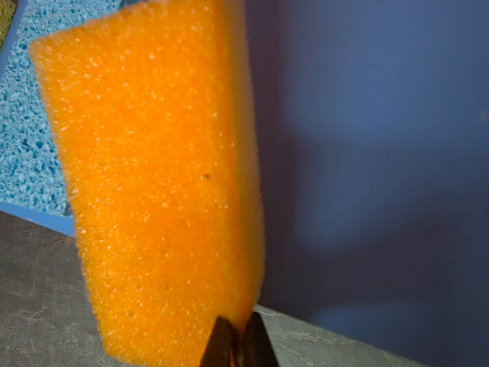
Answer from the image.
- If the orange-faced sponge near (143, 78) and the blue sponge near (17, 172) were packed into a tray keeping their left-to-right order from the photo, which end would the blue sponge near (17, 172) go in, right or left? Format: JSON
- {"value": "left"}
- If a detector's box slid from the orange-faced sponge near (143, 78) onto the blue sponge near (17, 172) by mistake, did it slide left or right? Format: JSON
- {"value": "left"}
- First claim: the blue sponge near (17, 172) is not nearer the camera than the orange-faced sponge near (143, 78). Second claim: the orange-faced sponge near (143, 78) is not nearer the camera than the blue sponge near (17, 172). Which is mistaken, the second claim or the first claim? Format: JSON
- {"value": "the second claim"}
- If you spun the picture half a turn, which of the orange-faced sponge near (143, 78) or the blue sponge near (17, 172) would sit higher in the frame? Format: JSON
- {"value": "the blue sponge"}
